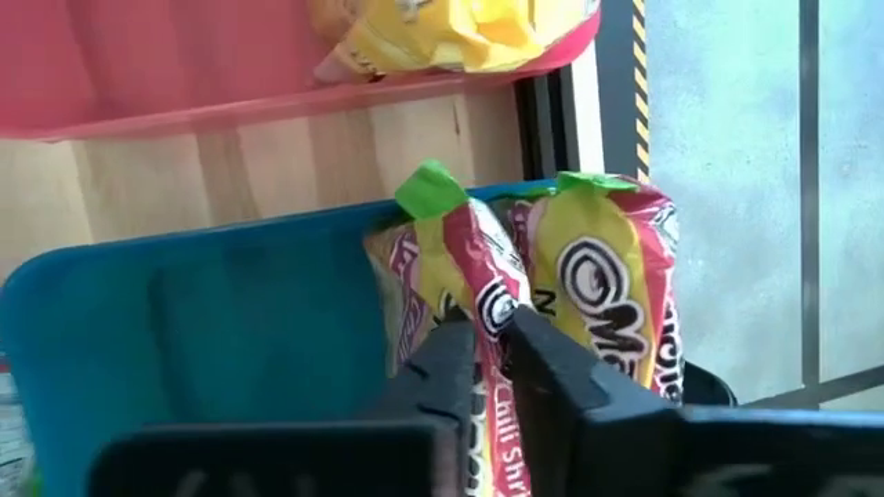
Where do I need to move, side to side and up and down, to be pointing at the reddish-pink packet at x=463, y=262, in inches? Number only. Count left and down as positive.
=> +0.3, -0.5
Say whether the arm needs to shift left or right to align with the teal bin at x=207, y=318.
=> left
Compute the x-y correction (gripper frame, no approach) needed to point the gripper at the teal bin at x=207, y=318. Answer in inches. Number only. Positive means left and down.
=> +4.4, +1.5
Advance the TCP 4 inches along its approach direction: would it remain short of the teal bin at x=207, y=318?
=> no
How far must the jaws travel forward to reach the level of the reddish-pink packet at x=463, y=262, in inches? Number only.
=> 0.2
